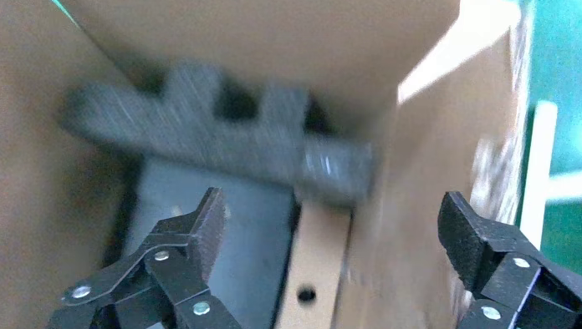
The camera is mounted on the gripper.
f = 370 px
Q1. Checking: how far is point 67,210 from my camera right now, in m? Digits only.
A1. 0.307

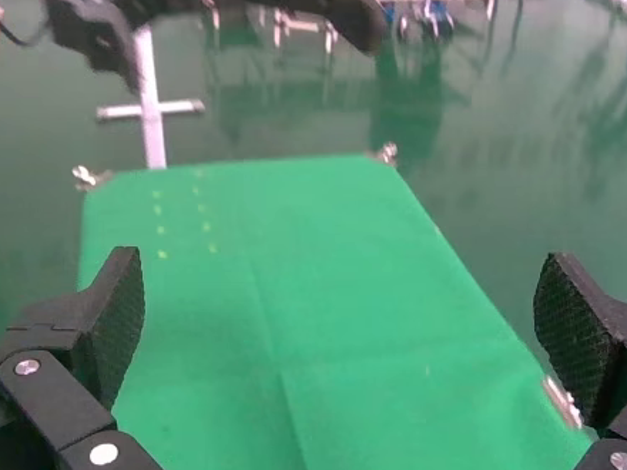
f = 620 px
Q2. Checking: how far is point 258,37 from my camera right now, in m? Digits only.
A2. 3.820

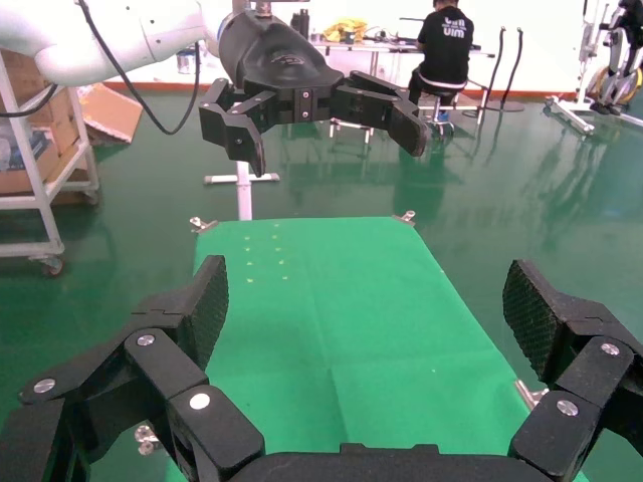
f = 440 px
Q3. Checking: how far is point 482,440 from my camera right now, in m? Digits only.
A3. 0.655

